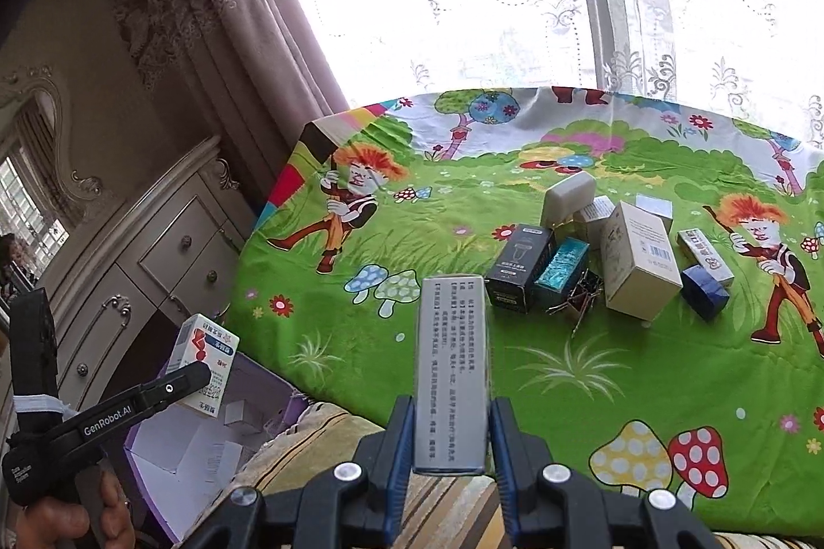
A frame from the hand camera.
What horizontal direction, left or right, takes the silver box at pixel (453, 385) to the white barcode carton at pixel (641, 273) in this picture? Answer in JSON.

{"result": "right"}

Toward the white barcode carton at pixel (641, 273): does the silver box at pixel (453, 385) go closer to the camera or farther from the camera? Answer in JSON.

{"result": "farther"}

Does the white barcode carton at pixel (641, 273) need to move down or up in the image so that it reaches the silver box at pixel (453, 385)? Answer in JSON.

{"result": "down"}

